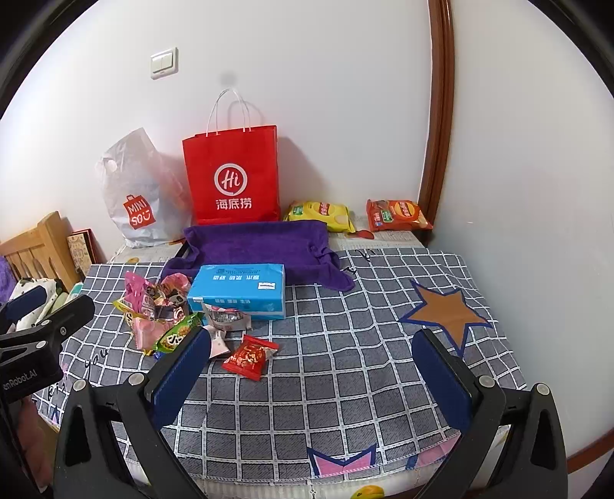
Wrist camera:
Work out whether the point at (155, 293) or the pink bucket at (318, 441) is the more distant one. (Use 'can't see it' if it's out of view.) can't see it
is there a yellow chip bag here
Return a boolean. True
Is it the point at (258, 340) or the point at (425, 115) that's farther from the camera? point at (425, 115)
The point at (487, 214) and the checked tablecloth at (345, 392): which one is nearer to the camera? (Use 'can't see it' if it's out of view.) checked tablecloth at (345, 392)
Please determine whether the red packet at (250, 357) is closer to the camera than the point at (207, 284). Return a boolean. (Use 'can't see it' if it's out of view.) True
Compute the depth of the orange chip bag in camera coordinates. Measure in metres. Leave out the unit. (Use 'can't see it' if it's out of view.) 0.649
